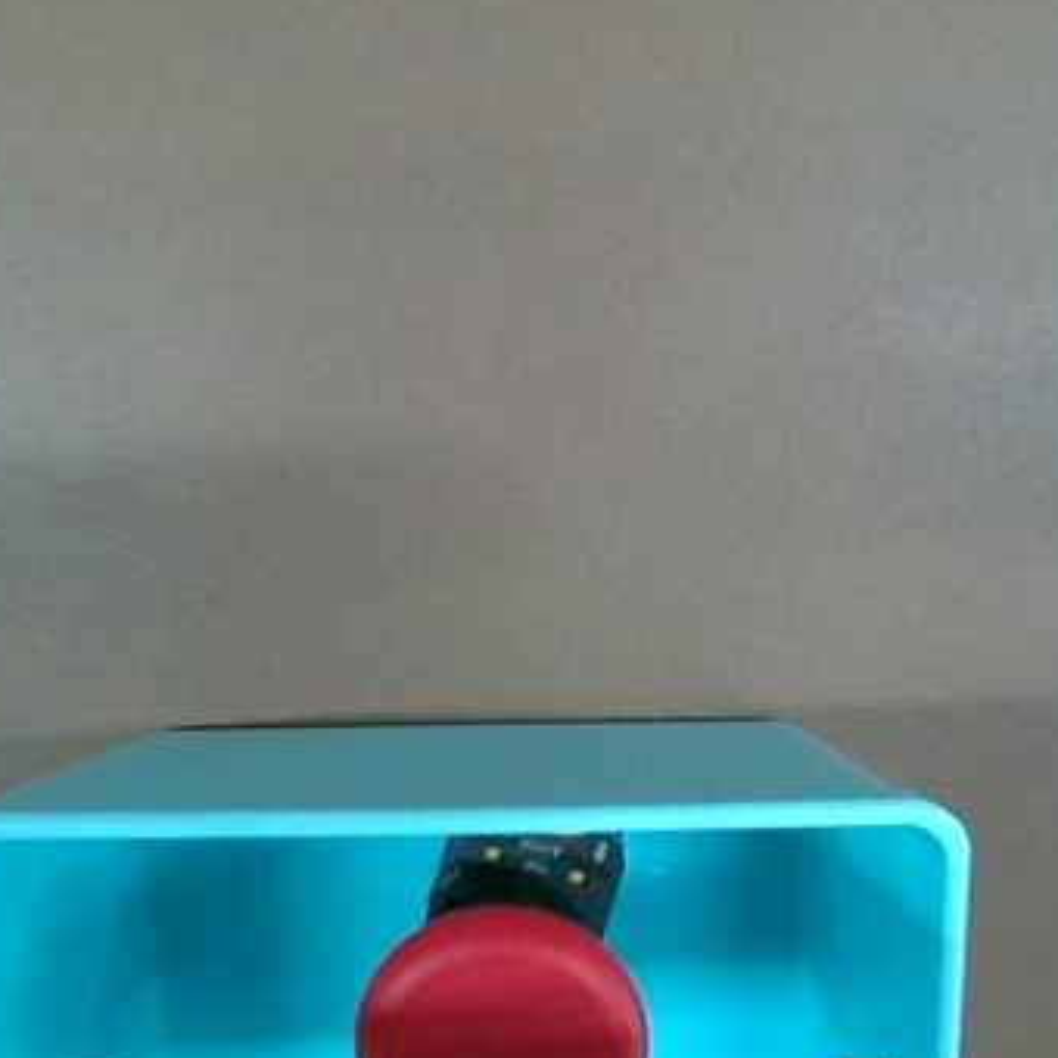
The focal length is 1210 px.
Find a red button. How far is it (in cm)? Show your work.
Pixel: (505, 1047)
Endpoints: (359, 1009), (645, 1009)
Span in pixels = 645 - 359 = 286 px
Real span ≈ 3.5 cm
Depth = focal length · real span / span in pixels = 1210 · 3.5 / 286 = 14.8 cm
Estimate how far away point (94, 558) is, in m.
0.221
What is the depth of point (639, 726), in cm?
22.1
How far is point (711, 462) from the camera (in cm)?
21.9
